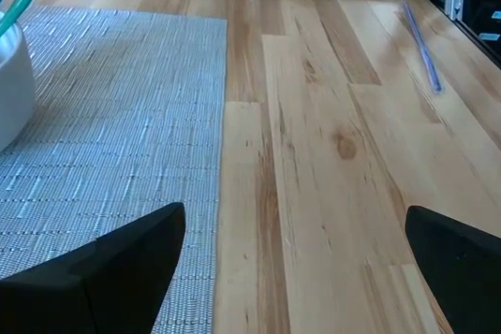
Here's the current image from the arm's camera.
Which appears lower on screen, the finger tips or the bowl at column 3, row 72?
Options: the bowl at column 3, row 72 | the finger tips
the finger tips
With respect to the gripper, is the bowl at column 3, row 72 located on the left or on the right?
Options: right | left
left
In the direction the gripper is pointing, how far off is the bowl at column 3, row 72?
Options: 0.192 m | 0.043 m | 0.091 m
0.091 m
